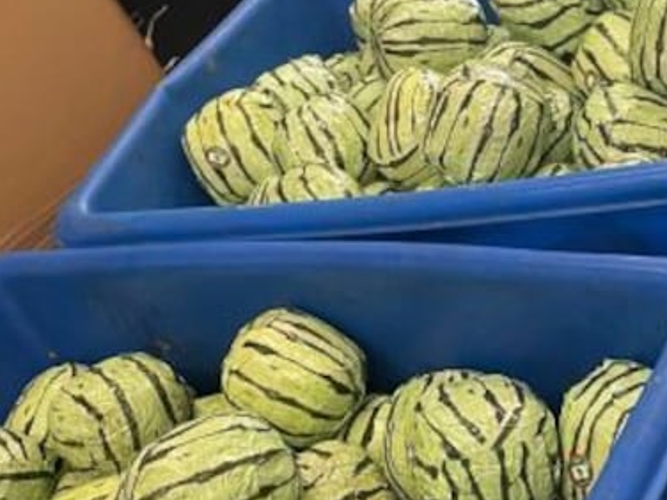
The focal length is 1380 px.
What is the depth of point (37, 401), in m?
1.721
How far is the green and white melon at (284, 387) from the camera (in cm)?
155.9
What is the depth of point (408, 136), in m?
1.826
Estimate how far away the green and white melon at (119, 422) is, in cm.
164.6
